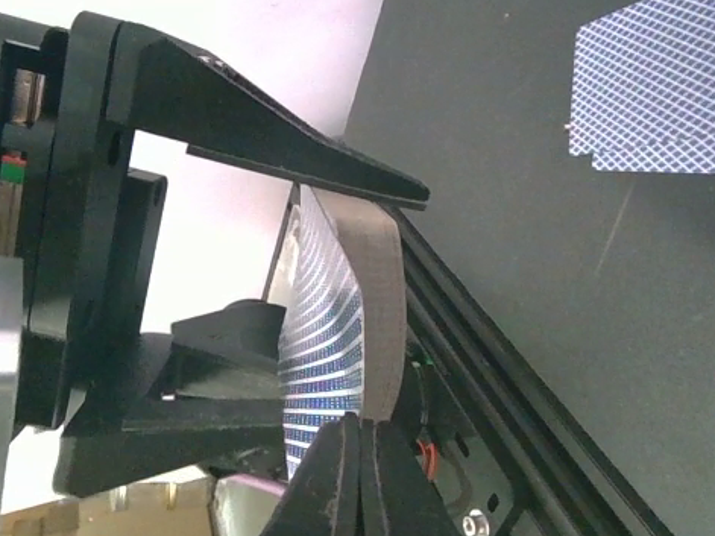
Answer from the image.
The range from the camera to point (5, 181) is 12 cm.
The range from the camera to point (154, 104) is 12 cm.
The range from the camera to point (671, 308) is 23 cm.
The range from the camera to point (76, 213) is 12 cm.
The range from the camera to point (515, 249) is 31 cm.
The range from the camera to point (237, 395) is 18 cm.
